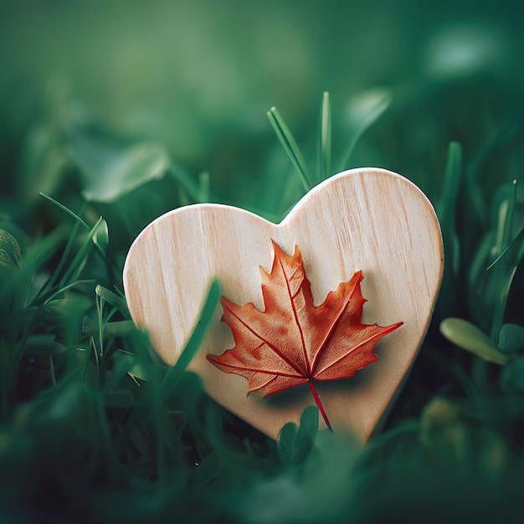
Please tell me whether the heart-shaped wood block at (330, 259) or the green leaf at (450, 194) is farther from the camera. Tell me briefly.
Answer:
The green leaf is the farther one.
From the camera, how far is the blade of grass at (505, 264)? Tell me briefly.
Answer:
Depth: 24.1 centimetres.
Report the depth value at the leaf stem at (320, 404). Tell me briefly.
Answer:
That's 22.2 centimetres.
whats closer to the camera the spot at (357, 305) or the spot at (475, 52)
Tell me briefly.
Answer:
The nearer one is the spot at (357, 305).
